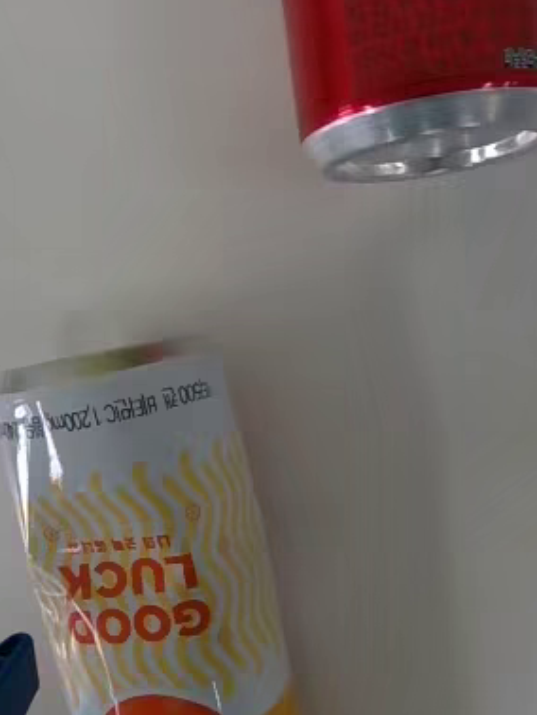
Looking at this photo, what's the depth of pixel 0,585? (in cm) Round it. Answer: 22
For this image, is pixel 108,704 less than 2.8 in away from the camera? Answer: No
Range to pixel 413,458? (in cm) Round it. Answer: 18
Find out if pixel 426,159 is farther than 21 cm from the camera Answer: No
